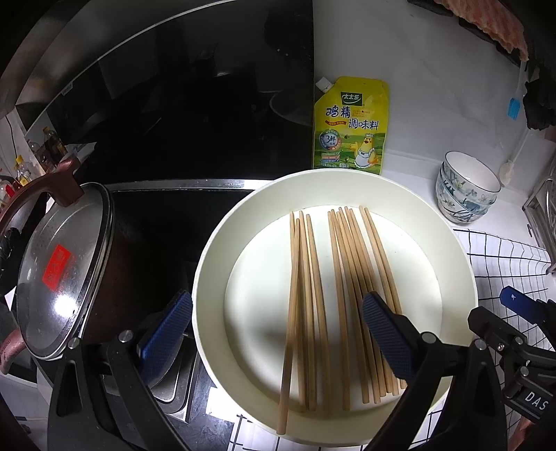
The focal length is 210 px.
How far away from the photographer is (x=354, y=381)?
0.163 meters

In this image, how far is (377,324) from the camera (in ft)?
0.284

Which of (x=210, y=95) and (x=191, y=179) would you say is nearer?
(x=210, y=95)

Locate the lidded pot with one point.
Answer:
(62, 270)

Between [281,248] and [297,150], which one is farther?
[297,150]

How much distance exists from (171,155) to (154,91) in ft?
0.403

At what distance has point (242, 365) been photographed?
0.592 ft

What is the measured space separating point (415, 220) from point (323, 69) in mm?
254

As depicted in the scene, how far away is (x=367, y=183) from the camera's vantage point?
0.249m

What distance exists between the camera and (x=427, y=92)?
0.224m

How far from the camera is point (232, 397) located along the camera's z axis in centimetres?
12.2

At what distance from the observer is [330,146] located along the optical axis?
0.318 m

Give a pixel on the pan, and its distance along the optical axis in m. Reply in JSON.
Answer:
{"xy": [208, 277], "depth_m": 0.193}

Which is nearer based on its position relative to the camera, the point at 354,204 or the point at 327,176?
the point at 327,176

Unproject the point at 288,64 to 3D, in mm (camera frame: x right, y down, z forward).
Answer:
(12, -191, 186)

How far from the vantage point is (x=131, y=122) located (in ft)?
0.875

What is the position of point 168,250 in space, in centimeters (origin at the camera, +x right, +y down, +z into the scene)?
(-15.9, 2.6, 28.0)

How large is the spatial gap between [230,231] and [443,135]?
15.88 inches

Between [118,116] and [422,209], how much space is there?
0.495m
